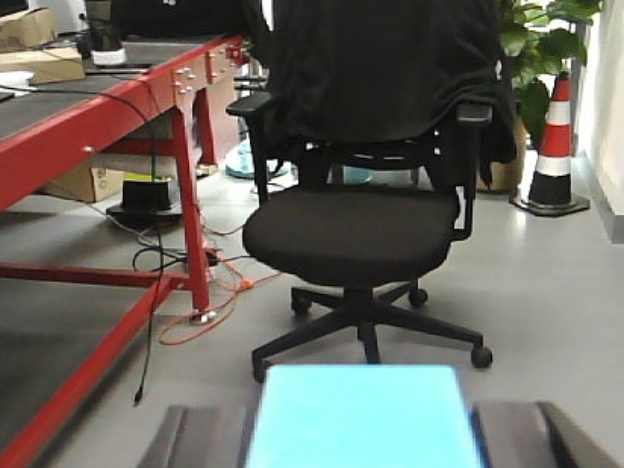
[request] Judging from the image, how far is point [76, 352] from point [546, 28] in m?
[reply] In the real scene, point [76, 352] and point [546, 28] are separated by 2.1 m, point to point.
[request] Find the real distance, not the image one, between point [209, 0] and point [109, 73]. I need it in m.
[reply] The segment joining point [209, 0] and point [109, 73] has a length of 0.6 m.
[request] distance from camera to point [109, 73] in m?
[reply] Point [109, 73] is at a depth of 1.9 m.
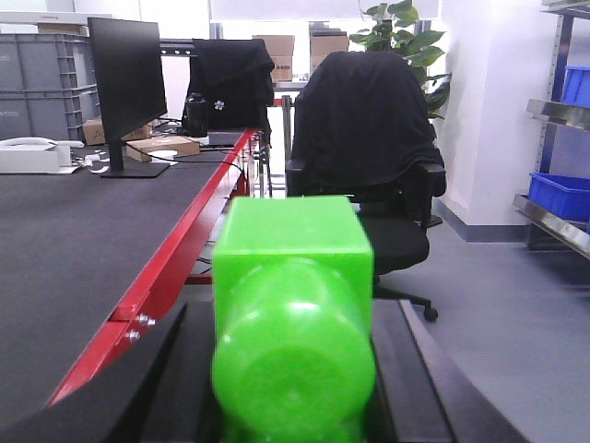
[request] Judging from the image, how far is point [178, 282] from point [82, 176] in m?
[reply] In the real scene, point [178, 282] and point [82, 176] are separated by 0.7 m, point to point.
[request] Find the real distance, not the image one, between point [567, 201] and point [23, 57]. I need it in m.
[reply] The segment joining point [567, 201] and point [23, 57] has a length of 2.5 m.
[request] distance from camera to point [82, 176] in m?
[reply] Point [82, 176] is at a depth of 1.5 m.
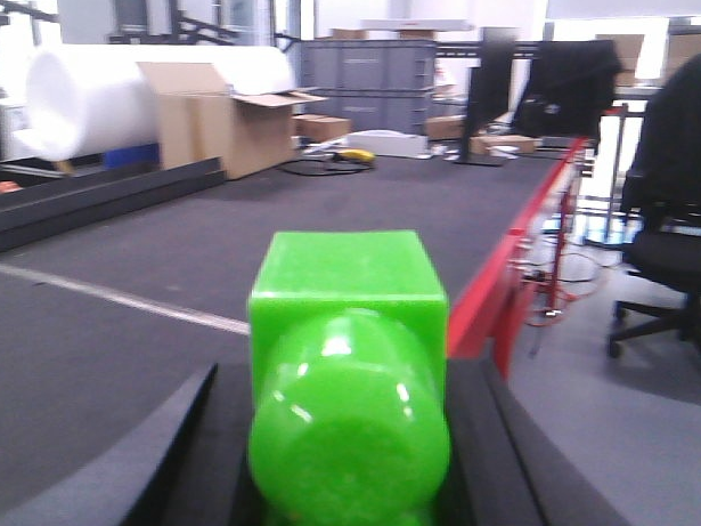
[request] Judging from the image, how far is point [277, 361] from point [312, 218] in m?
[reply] In the real scene, point [277, 361] and point [312, 218] are separated by 1.3 m, point to point.
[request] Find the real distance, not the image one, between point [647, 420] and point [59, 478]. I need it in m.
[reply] The segment joining point [647, 420] and point [59, 478] has a length of 2.0 m.
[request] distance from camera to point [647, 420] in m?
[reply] Point [647, 420] is at a depth of 2.0 m.
